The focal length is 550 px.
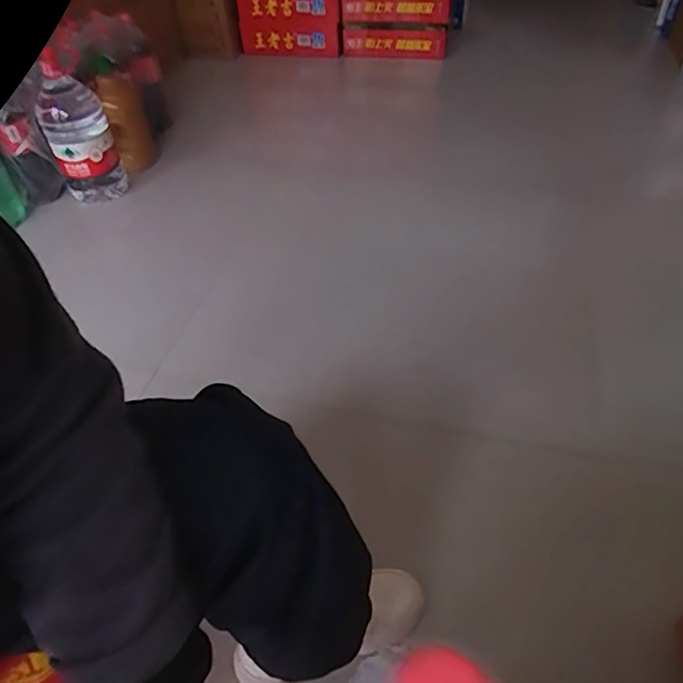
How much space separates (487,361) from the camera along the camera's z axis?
1.86 meters

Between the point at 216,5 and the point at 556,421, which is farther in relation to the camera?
the point at 216,5

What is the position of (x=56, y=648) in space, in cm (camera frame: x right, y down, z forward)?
(-15.5, 16.7, 30.0)

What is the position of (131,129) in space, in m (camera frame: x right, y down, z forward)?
(-0.597, -0.604, 1.568)

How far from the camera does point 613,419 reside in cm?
165.1

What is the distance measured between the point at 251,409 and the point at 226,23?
2.27 m

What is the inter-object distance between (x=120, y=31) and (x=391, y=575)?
1686 mm

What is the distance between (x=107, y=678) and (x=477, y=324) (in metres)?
1.71

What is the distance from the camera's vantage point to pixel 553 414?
1.76 metres

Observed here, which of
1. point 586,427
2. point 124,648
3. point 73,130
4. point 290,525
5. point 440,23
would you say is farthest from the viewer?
point 440,23

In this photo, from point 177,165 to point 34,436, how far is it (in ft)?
6.97

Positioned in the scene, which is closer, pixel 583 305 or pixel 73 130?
pixel 73 130

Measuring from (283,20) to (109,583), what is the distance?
92.87 inches

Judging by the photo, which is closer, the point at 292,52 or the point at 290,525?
the point at 290,525

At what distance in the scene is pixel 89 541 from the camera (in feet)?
0.96

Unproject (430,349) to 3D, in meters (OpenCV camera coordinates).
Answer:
(0.321, 0.030, 1.987)

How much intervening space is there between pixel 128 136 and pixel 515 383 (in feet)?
4.64

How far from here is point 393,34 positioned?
2.12 meters

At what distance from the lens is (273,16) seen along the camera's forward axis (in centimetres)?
219.0

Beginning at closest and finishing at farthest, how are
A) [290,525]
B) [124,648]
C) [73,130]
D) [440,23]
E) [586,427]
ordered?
[124,648] < [290,525] < [73,130] < [586,427] < [440,23]

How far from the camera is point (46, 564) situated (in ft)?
0.94

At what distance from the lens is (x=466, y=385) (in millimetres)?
1810

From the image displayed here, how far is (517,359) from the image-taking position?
5.878ft
